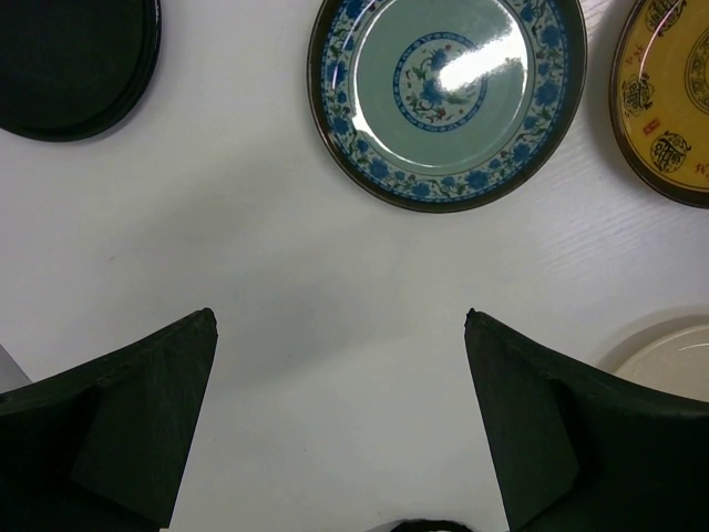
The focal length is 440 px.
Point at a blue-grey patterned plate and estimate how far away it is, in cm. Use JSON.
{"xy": [444, 100], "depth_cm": 25.2}
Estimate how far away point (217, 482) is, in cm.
36.5
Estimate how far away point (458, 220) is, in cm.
27.7
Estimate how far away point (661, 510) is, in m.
0.06
